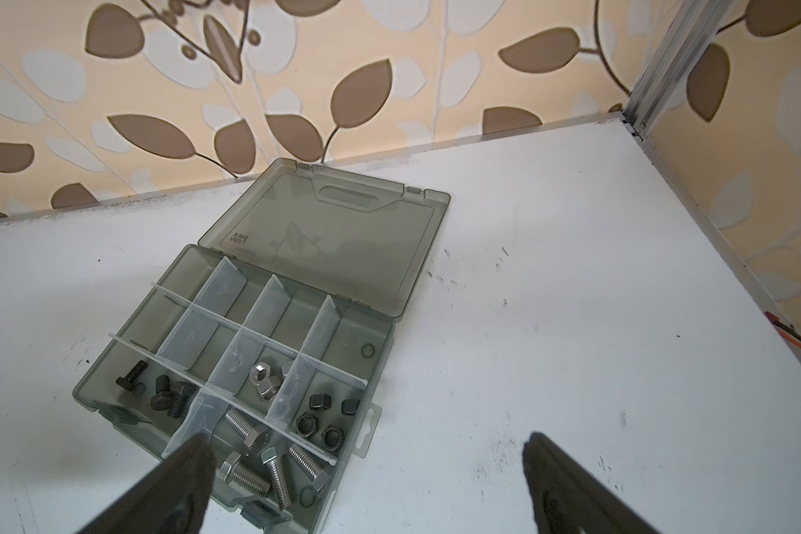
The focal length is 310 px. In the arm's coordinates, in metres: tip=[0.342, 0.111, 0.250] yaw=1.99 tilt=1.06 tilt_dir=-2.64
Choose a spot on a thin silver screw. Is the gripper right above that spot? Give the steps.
Thin silver screw: at (272, 461)
Going straight down, the gripper lands at: (404, 479)
Error right in the image ≈ -0.123 m
Error up in the image ≈ 0.014 m
Image right, in the arm's axes = (cos(yaw), sin(yaw)) = (cos(1.99), sin(1.99)) = (-0.407, 0.913)
Image up, in the arm's axes = (-sin(yaw), cos(yaw)) = (-0.913, -0.407)
Move = error right × image right + error up × image up = -0.123 × (-0.407, 0.913) + 0.014 × (-0.913, -0.407) = (0.037, -0.118) m
Goal = tip + move = (0.342, 0.111) + (0.037, -0.118) = (0.379, -0.007) m
Distance to move = √(0.037² + (-0.118)²) = 0.124 m
Lined up (within 0.02 m)? 0.124 ≥ 0.02, so no
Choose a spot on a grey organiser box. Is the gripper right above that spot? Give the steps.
Grey organiser box: at (294, 282)
Going straight down, the gripper lands at: (404, 479)
Error right in the image ≈ -0.113 m
Error up in the image ≈ 0.184 m
Image right, in the arm's axes = (cos(yaw), sin(yaw)) = (cos(1.99), sin(1.99)) = (-0.407, 0.913)
Image up, in the arm's axes = (-sin(yaw), cos(yaw)) = (-0.913, -0.407)
Move = error right × image right + error up × image up = -0.113 × (-0.407, 0.913) + 0.184 × (-0.913, -0.407) = (-0.122, -0.178) m
Goal = tip + move = (0.342, 0.111) + (-0.122, -0.178) = (0.220, -0.067) m
Distance to move = √((-0.122)² + (-0.178)²) = 0.216 m
Lined up (within 0.02 m)? 0.216 ≥ 0.02, so no
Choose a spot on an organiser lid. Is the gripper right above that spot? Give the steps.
Organiser lid: at (337, 230)
Going straight down, the gripper lands at: (404, 479)
Error right in the image ≈ -0.073 m
Error up in the image ≈ 0.283 m
Image right, in the arm's axes = (cos(yaw), sin(yaw)) = (cos(1.99), sin(1.99)) = (-0.407, 0.913)
Image up, in the arm's axes = (-sin(yaw), cos(yaw)) = (-0.913, -0.407)
Move = error right × image right + error up × image up = -0.073 × (-0.407, 0.913) + 0.283 × (-0.913, -0.407) = (-0.229, -0.182) m
Goal = tip + move = (0.342, 0.111) + (-0.229, -0.182) = (0.113, -0.071) m
Distance to move = √((-0.229)² + (-0.182)²) = 0.293 m
Lined up (within 0.02 m)? 0.293 ≥ 0.02, so no
